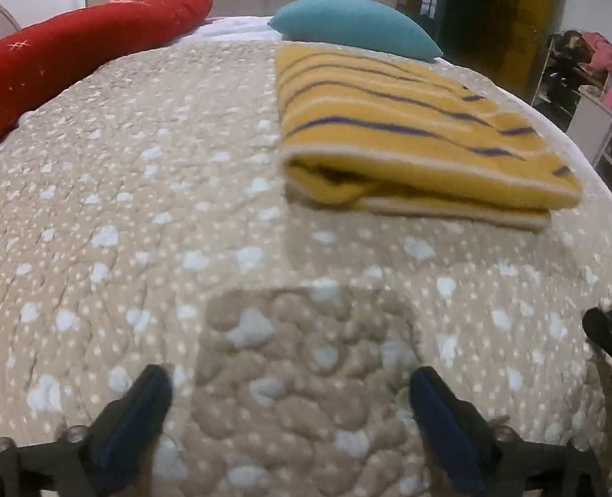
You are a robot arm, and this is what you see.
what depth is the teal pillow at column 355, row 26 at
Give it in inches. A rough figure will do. 24 inches
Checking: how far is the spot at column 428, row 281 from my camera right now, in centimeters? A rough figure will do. 14 centimeters
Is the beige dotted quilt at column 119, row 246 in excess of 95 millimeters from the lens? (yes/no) yes
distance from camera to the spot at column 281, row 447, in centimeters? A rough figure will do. 9 centimeters
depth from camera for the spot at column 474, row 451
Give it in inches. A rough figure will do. 2 inches
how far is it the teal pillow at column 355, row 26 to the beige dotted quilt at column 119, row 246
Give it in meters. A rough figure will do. 0.75 meters
